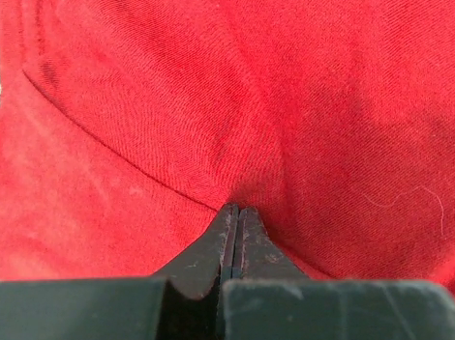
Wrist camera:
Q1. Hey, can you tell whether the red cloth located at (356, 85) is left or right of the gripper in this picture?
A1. right

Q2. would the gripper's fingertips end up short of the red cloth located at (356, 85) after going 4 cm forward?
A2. No.

